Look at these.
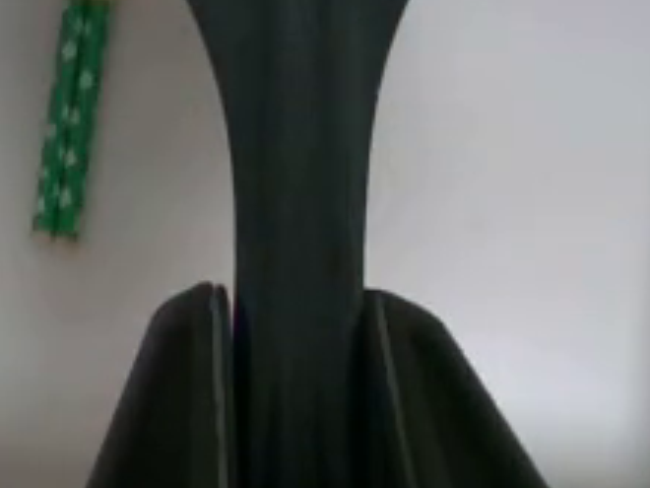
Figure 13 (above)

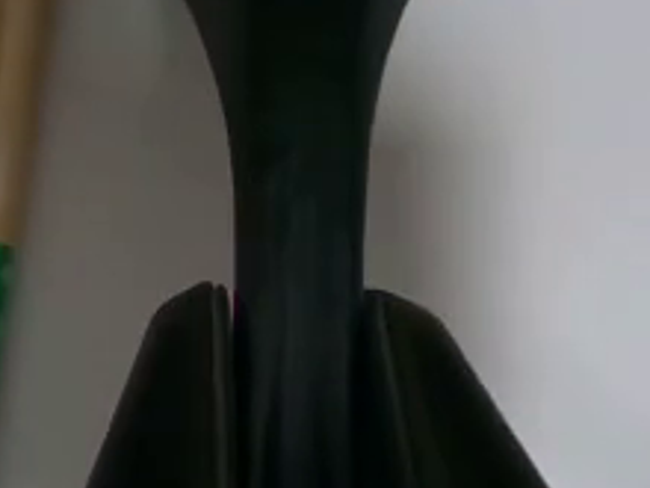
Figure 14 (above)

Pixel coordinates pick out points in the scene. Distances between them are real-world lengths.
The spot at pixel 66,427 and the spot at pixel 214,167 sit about 2.2 in from each other.
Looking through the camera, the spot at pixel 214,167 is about 6.9 in away.
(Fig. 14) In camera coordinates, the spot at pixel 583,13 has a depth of 7.7 in.
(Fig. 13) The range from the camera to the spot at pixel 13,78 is 11.8 in.
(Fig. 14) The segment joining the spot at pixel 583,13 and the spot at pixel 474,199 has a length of 1.6 in.
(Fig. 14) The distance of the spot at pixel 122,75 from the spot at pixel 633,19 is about 3.9 in.
